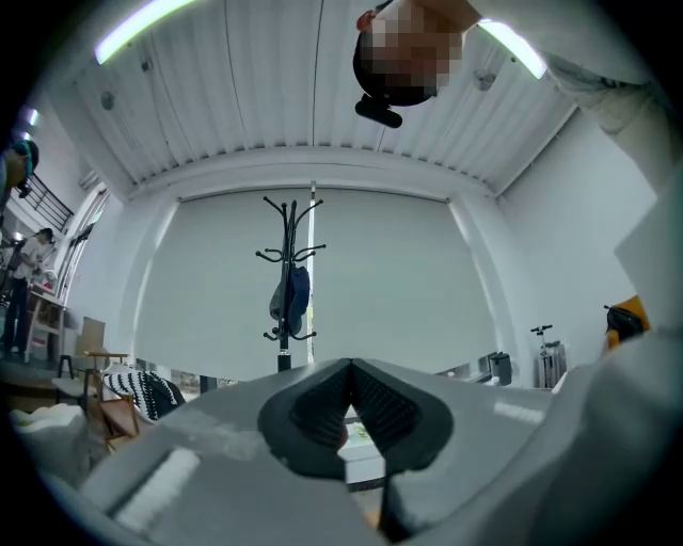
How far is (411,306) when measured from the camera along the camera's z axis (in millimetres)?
1206

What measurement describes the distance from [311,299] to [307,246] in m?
0.45

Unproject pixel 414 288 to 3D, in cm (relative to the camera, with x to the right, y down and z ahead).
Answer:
(58.3, 10.8, 127.0)

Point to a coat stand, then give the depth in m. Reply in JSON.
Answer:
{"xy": [287, 287], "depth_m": 0.615}

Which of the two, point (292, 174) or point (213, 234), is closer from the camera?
point (213, 234)

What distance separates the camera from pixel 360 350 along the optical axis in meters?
1.04

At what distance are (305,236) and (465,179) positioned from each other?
220.1 cm

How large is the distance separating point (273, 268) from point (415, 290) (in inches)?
45.82

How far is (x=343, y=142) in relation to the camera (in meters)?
1.43

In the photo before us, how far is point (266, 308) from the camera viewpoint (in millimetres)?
1080

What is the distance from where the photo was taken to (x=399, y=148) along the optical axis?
1.49m

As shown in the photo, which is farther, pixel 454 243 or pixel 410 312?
pixel 454 243

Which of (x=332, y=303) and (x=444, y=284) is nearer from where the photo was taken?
(x=332, y=303)

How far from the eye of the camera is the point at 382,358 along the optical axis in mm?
1033

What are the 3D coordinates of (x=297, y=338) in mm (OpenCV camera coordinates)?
(-187, 251, 598)

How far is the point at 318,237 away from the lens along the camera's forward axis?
4.447 feet

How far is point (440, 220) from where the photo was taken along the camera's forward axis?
5.390 feet

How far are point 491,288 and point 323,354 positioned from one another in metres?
1.69
